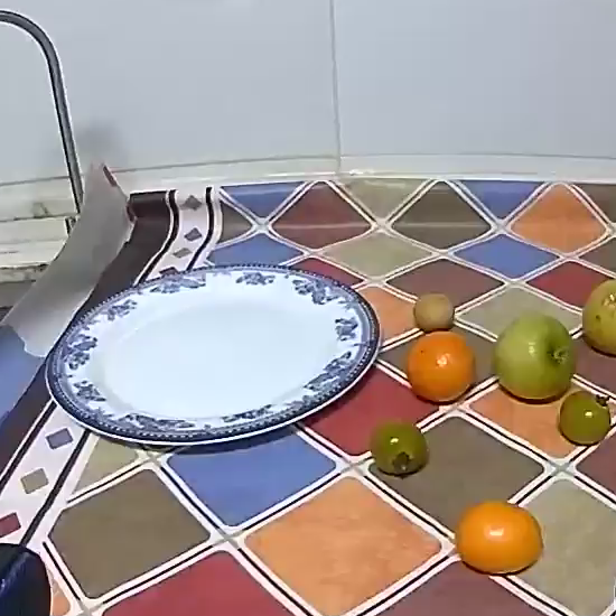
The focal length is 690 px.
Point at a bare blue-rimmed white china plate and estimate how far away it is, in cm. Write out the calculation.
Position in the image: (213, 353)
Edges: (47, 383), (378, 325)
Size in the image = √((378 − 47)² + (383 − 325)²) = 336 px
Physical size ≈ 21.9 cm
Distance from the camera = focal length × physical size ÷ size in the image = 690 × 21.9 ÷ 336 = 45.0 cm
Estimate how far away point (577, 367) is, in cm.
42.3
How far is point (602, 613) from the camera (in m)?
0.265
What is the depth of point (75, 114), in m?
0.608
